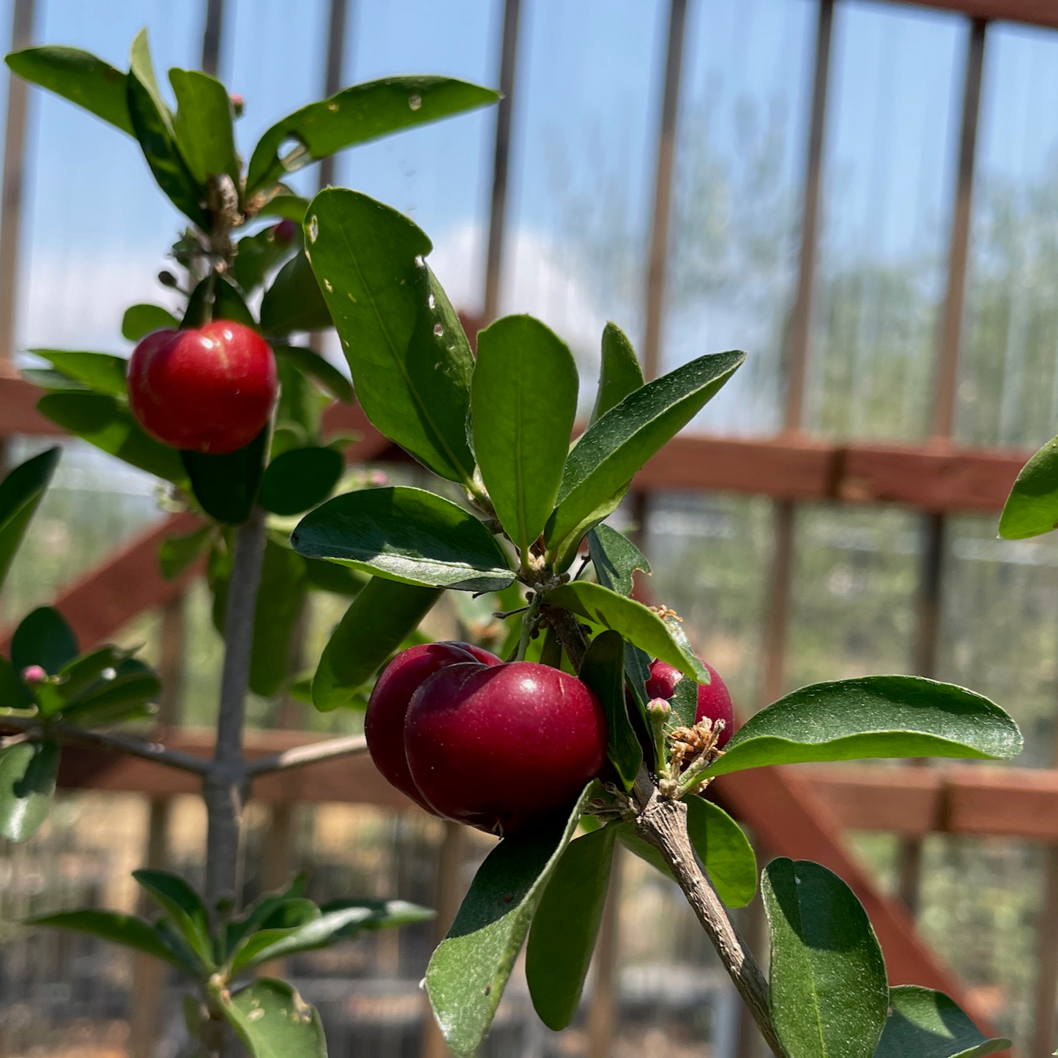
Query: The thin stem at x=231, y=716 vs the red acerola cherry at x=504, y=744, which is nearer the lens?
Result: The red acerola cherry
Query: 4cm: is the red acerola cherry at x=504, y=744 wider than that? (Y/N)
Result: N
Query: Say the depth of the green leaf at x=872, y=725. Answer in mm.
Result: 158mm
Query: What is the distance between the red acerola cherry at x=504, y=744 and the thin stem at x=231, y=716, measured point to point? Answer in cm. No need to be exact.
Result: 11cm
